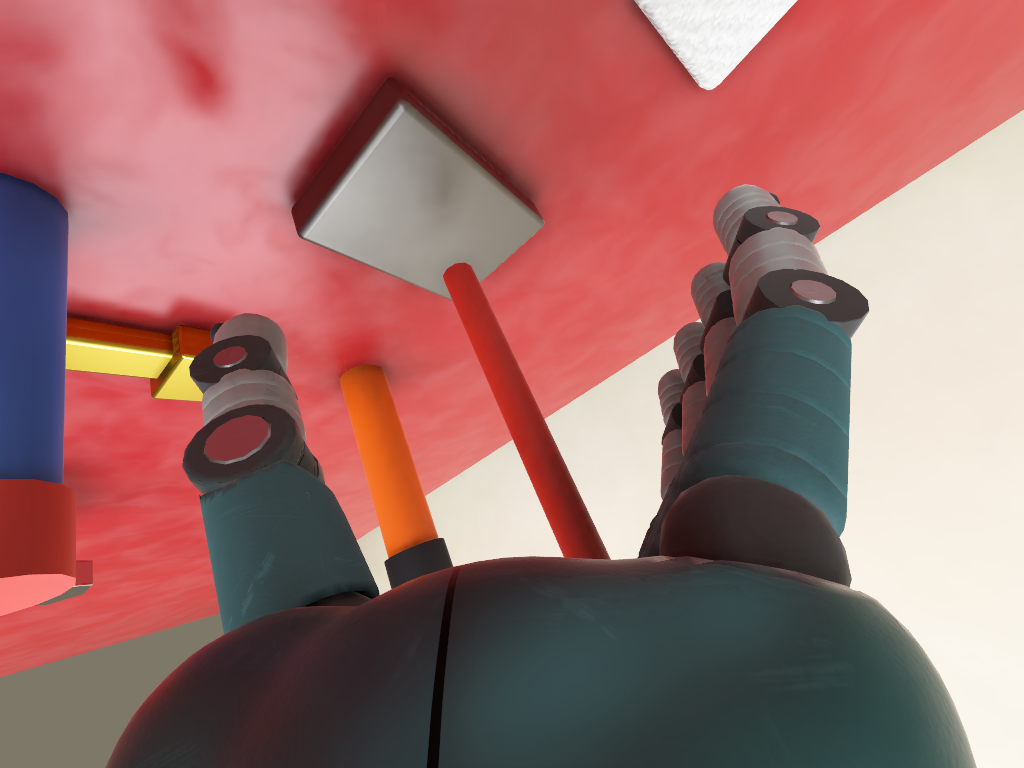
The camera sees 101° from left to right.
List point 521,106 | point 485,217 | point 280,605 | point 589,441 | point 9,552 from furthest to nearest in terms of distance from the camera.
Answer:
point 589,441 > point 485,217 > point 521,106 > point 9,552 > point 280,605

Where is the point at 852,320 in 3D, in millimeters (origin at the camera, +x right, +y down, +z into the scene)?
(55, -10, 69)

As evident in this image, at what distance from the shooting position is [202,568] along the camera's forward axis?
22.07 inches

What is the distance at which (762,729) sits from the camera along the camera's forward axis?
1.10 inches

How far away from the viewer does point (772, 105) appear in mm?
240

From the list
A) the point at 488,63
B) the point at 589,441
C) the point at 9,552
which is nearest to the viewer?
the point at 9,552

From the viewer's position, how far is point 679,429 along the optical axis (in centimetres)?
14.4

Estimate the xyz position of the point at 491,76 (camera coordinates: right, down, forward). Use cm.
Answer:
(-0.8, -12.0, 16.6)

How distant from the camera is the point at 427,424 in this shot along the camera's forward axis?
1.448 ft

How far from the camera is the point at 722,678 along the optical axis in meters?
0.030

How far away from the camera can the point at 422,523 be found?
26.0 centimetres

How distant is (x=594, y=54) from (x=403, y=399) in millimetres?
279

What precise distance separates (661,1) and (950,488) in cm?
61.6

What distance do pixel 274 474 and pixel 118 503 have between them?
36.5cm

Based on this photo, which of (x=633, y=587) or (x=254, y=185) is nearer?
(x=633, y=587)

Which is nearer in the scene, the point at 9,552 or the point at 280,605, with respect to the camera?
the point at 280,605

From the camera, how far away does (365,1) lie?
0.432 ft

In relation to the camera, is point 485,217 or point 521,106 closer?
point 521,106

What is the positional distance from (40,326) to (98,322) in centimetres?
8.6

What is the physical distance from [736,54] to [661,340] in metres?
0.339

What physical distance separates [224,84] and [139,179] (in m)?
0.047

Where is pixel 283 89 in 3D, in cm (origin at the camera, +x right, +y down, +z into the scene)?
(-7.7, -9.9, 14.3)

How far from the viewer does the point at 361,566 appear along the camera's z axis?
8.0cm
